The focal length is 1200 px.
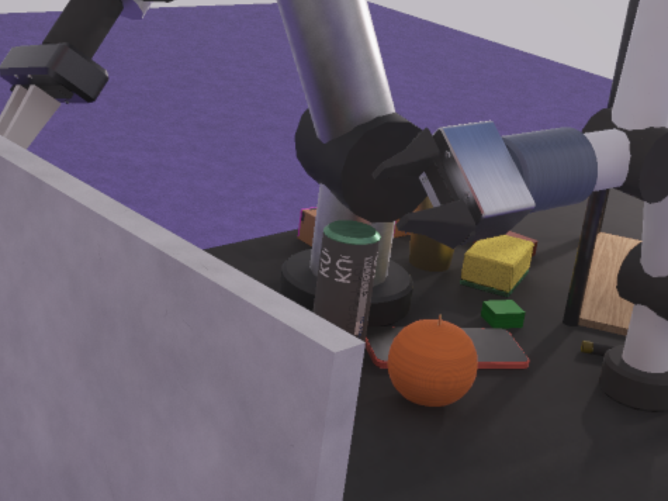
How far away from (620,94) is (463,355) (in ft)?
0.879

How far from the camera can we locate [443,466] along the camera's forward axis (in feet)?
3.293

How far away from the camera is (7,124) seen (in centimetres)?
110.5

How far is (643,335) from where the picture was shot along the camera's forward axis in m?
1.127

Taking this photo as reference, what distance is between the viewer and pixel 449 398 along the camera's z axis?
3.511 feet

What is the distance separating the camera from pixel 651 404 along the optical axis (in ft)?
3.703

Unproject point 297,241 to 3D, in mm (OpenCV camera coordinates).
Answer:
(-43, -11, 1433)

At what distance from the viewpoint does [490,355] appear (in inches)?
46.86

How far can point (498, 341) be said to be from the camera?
1.223 meters

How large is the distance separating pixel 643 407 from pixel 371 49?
427 millimetres

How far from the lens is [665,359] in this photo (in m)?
1.132

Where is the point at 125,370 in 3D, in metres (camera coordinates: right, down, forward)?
(-0.117, 0.068, 0.687)

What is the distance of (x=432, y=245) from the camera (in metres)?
1.380

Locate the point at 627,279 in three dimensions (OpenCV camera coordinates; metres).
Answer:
(0.277, 0.027, 1.121)
